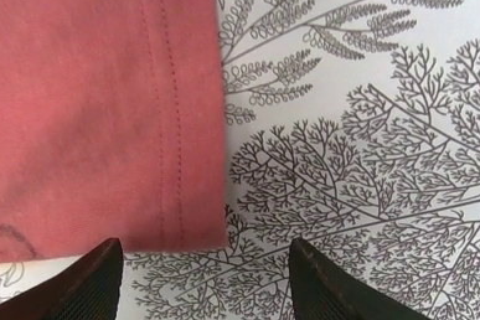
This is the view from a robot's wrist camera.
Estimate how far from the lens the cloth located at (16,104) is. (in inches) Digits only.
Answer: 5.8
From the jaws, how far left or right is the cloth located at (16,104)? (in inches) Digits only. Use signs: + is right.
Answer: -2.3
